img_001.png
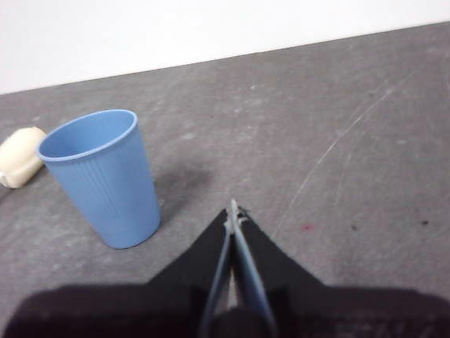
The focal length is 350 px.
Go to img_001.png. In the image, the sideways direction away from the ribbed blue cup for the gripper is right.
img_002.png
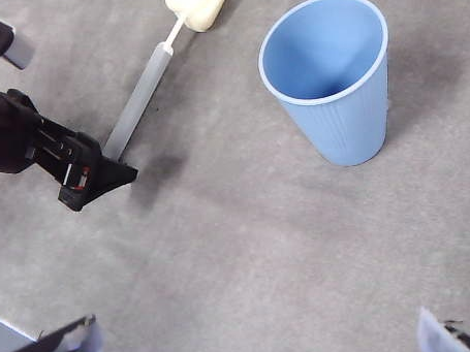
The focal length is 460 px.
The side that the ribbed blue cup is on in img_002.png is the right.
